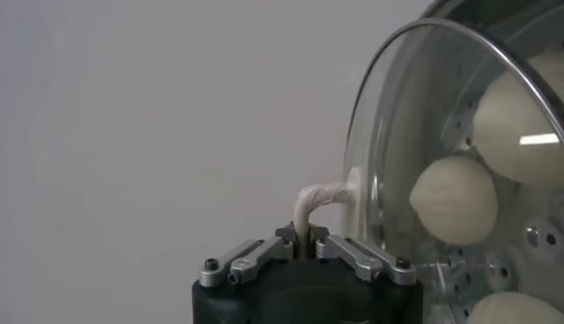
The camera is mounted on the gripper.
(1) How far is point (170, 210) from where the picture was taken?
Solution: 0.444 meters
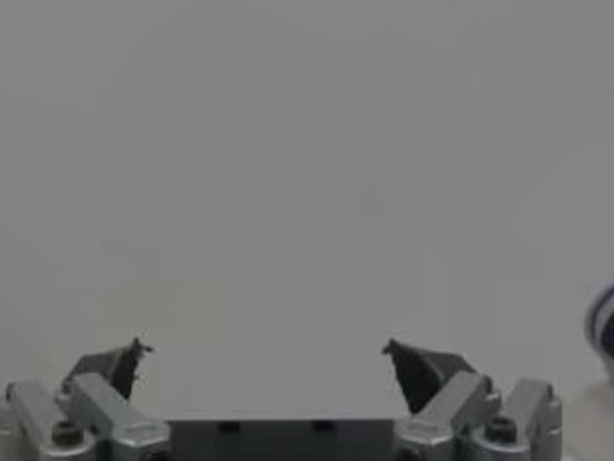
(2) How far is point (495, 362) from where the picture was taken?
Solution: 0.644 meters
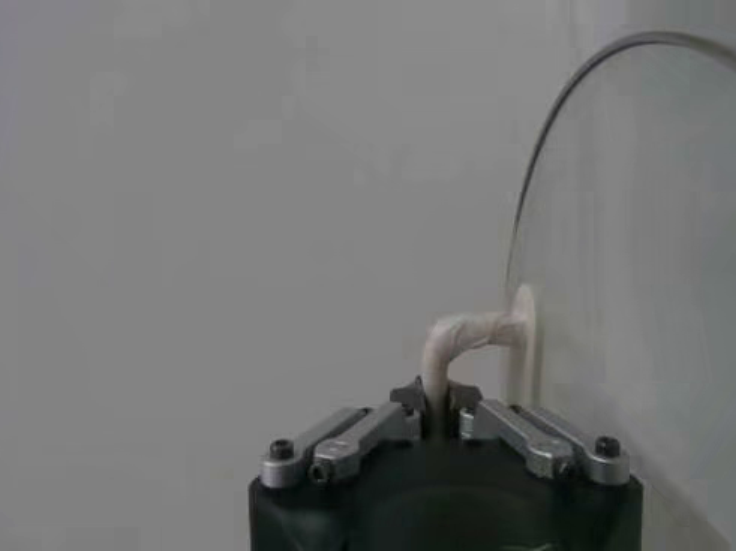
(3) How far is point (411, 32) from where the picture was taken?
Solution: 0.518 meters
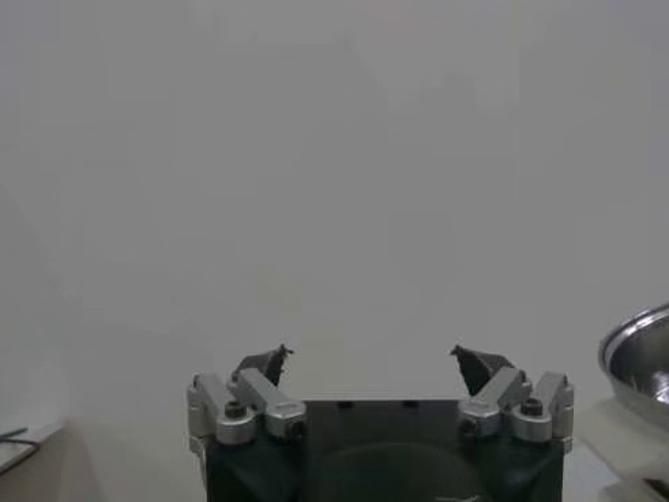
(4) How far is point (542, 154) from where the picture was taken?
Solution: 0.554 meters
